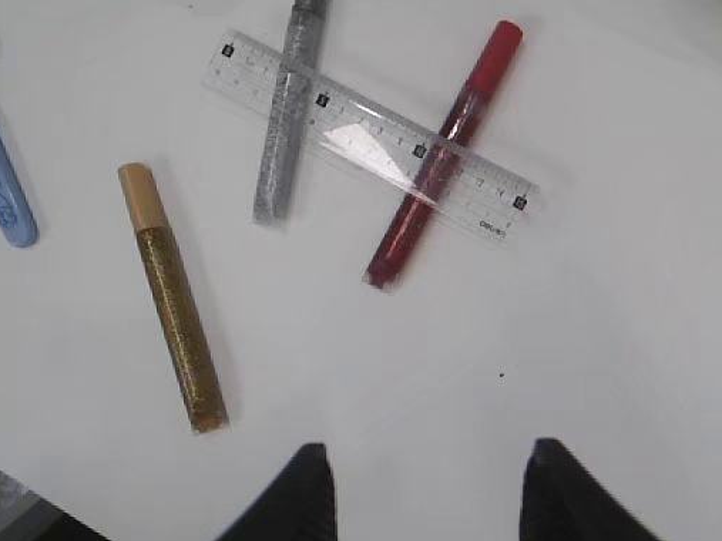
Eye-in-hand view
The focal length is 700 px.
lateral move to align with the ruler at (486, 200) = 31 mm to the right
nearer to end effector the red glue pen at (413, 217) vs the gold glue stick at (160, 252) = the red glue pen
the ruler at (486, 200) approach depth from the jaw tips = 197 mm
